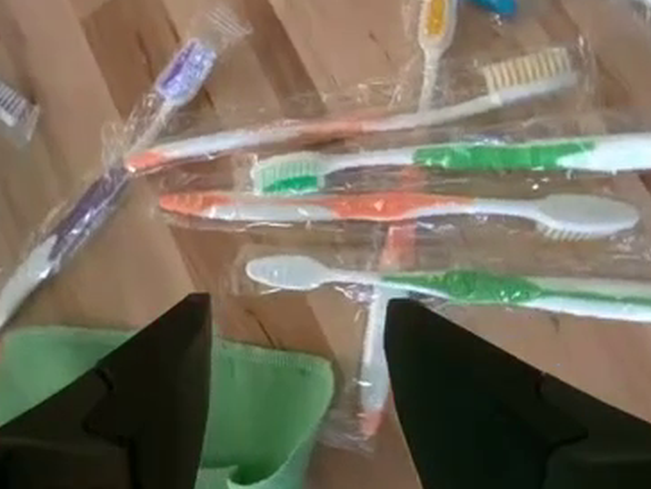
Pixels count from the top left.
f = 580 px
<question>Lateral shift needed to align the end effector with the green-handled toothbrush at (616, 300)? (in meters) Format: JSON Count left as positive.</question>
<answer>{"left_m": -0.120}</answer>
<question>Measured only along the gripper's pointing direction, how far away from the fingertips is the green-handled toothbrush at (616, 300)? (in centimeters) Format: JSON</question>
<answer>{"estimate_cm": 8.7}</answer>
